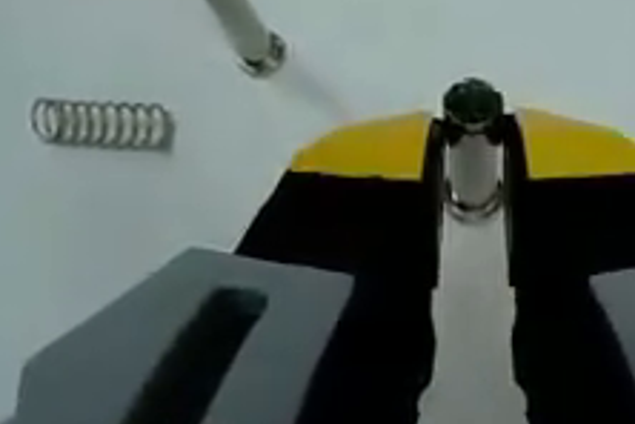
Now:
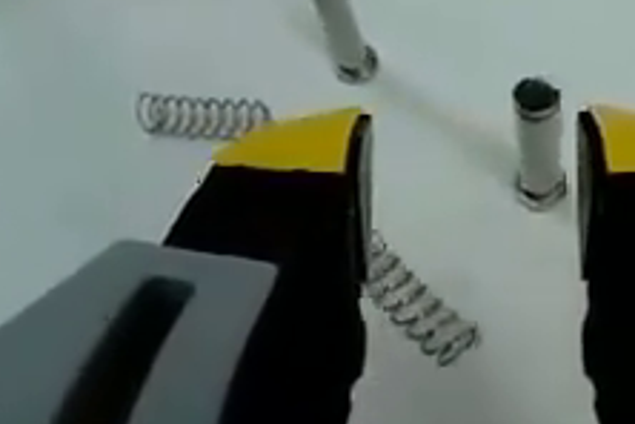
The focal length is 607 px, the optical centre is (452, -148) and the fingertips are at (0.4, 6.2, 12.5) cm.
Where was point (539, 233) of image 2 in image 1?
[471, 243]
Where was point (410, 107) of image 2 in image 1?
[319, 99]
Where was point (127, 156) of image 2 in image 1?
[30, 170]
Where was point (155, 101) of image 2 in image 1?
[51, 107]
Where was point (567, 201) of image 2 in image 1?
[499, 209]
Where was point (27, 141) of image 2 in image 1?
out of view
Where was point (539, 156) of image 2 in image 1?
[474, 168]
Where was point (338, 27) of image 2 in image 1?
[232, 14]
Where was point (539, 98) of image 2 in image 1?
[480, 106]
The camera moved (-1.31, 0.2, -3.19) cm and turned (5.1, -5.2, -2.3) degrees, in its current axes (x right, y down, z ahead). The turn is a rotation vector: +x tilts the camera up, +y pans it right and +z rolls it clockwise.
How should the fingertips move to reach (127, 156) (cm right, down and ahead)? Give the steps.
Same point in image 1: (30, 170)
Lens distortion: too large to triangulate
Depth by eye ≈ 18.5 cm
Right of the camera ≈ -12.3 cm
Down from the camera ≈ 11.5 cm
Offset = (right, down, depth) − fingertips = (-12.3, 11.5, 18.5) − (0.4, 6.2, 12.5) = (-12.7, 5.3, 6.0) cm
Between the fingers? no
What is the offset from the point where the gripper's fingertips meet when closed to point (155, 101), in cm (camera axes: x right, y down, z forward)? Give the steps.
Same point in image 1: (51, 107)
Lens distortion: too large to triangulate
Depth by eye ≈ 20.7 cm
Right of the camera ≈ -11.9 cm
Down from the camera ≈ 10.0 cm
Offset = (right, down, depth) − fingertips = (-11.9, 10.0, 20.7) − (0.4, 6.2, 12.5) = (-12.3, 3.8, 8.2) cm
Between the fingers? no
